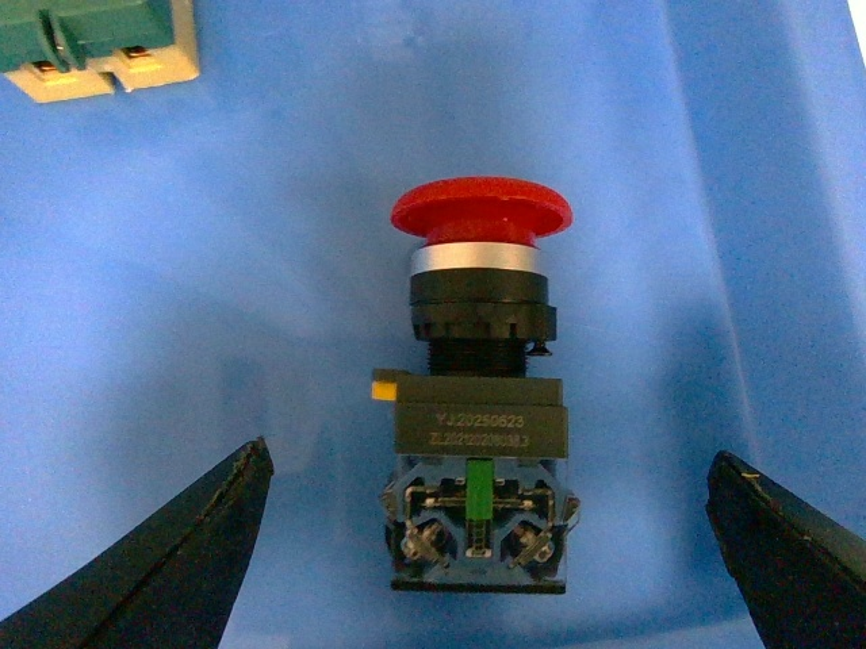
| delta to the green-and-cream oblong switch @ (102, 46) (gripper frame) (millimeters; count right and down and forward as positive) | [-85, -65, 63] |
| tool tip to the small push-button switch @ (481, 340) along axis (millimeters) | 11 |
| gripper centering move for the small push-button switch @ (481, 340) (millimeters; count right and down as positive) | [0, -17] |
